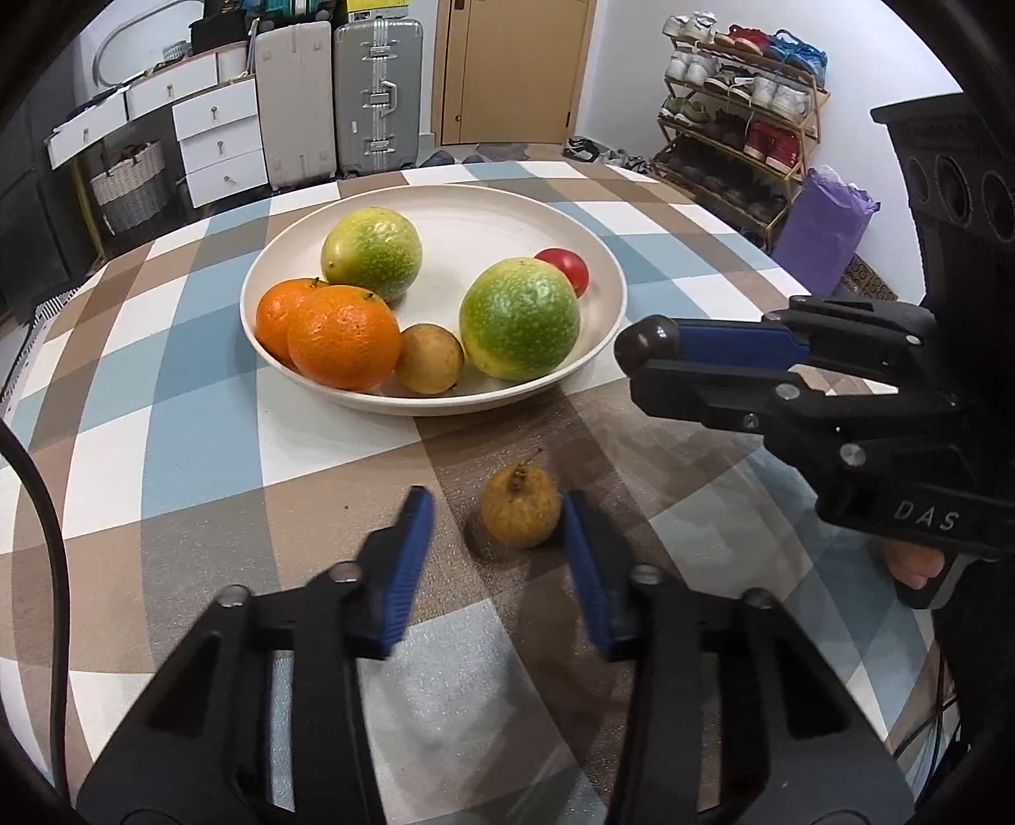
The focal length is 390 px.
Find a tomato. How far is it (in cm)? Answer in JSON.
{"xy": [572, 264], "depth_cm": 18.3}
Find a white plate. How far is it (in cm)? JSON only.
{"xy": [470, 227], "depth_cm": 24.7}
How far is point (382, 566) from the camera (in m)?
0.079
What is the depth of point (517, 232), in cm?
24.5
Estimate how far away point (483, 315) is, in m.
0.135
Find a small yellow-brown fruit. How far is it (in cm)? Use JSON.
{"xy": [519, 502], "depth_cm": 11.0}
